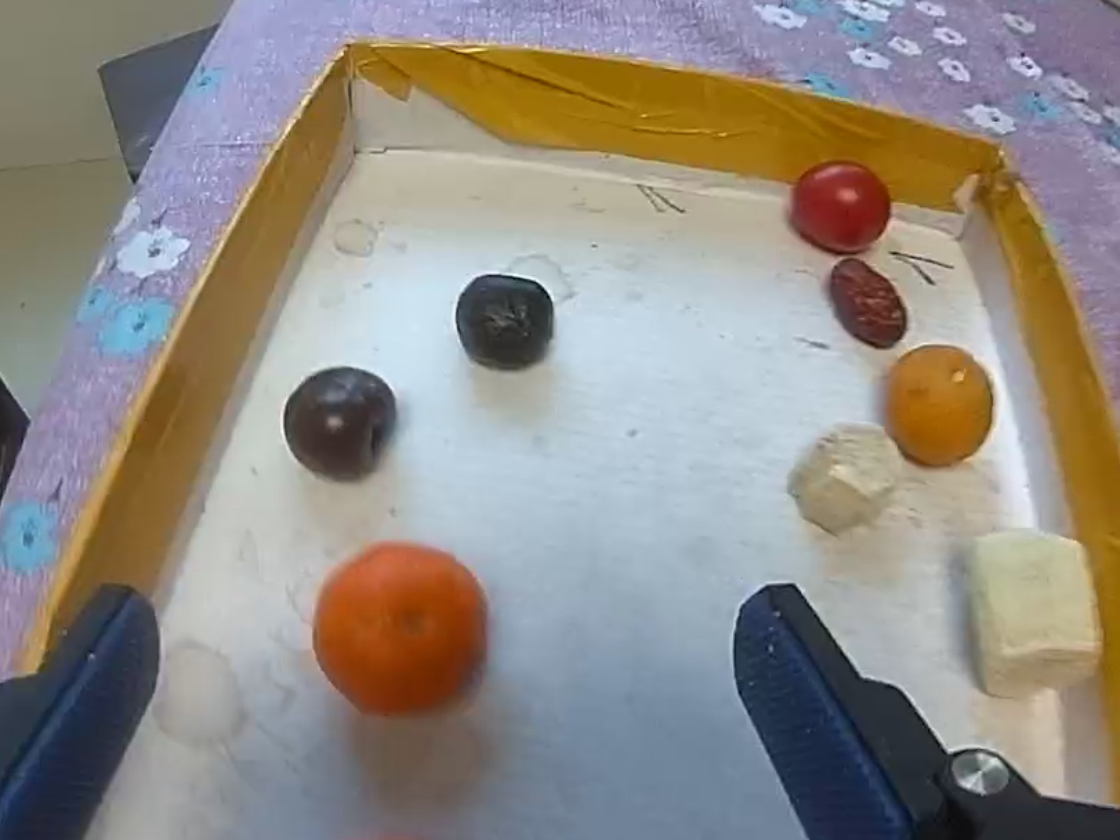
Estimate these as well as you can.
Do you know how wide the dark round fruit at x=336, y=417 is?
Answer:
A gripper closing on the dark round fruit at x=336, y=417 needs an opening of about 0.025 metres.
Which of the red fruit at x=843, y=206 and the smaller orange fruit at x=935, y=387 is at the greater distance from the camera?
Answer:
When the red fruit at x=843, y=206 and the smaller orange fruit at x=935, y=387 are compared by camera distance, the farther is the red fruit.
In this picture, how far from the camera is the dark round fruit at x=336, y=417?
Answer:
The estimated depth of the dark round fruit at x=336, y=417 from the camera is 0.195 metres.
